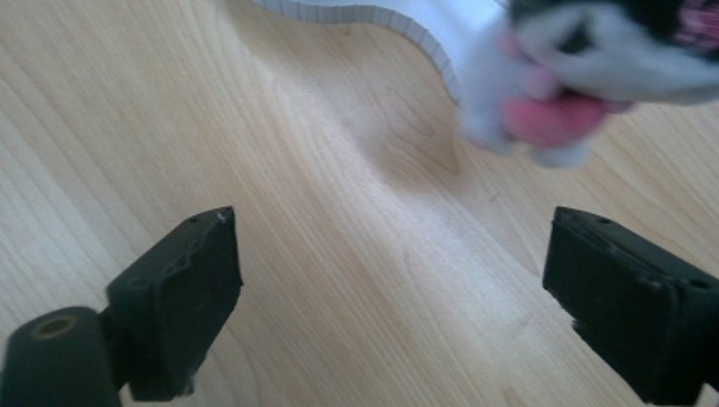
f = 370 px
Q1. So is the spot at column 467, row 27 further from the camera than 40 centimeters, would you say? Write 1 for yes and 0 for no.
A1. 0

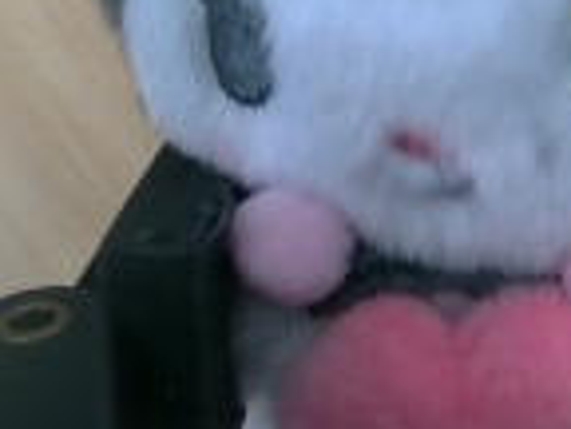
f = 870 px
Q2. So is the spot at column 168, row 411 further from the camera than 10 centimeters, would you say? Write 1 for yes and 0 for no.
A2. 0

